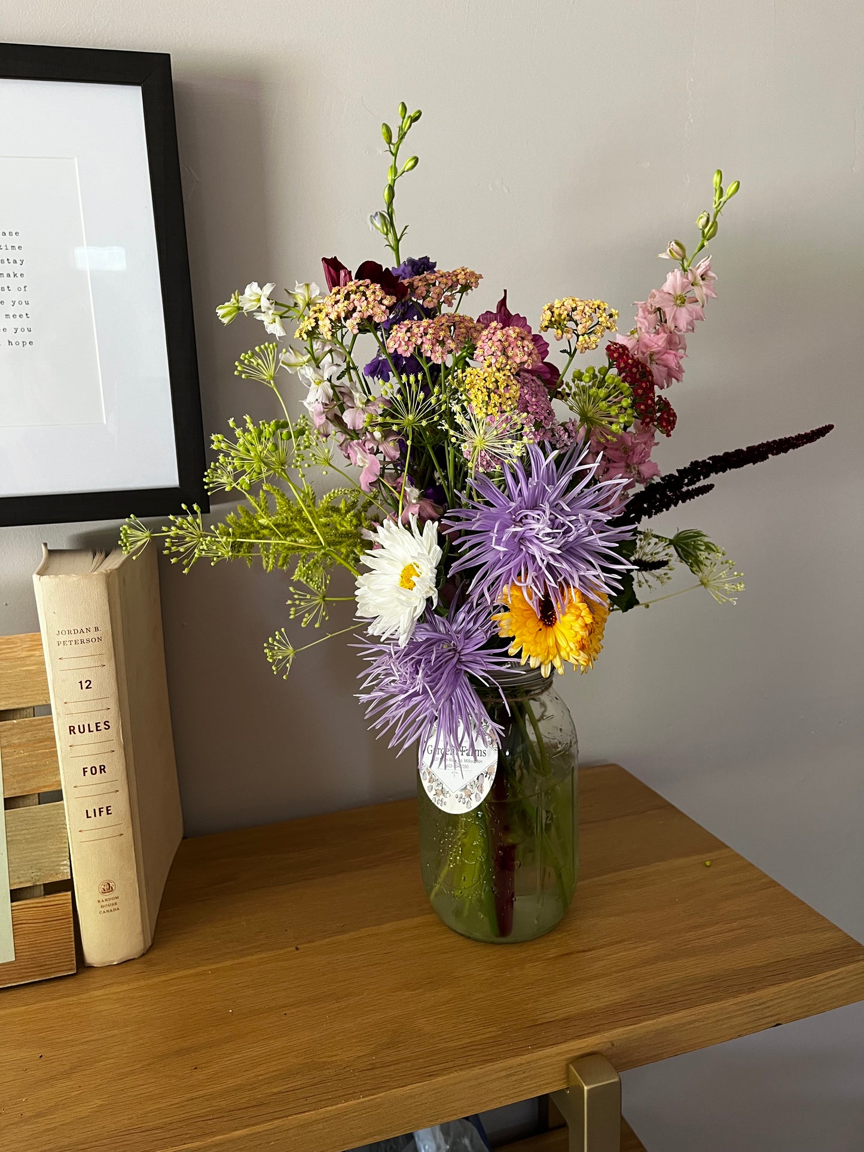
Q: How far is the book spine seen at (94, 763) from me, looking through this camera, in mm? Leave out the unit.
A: 681
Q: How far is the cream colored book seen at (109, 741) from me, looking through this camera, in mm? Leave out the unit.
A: 682
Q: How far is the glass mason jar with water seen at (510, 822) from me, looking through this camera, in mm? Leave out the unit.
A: 686
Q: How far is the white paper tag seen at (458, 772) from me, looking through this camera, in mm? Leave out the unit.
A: 671
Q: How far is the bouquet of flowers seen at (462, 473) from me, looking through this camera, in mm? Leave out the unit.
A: 655
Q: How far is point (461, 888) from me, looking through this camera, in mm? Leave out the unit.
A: 707
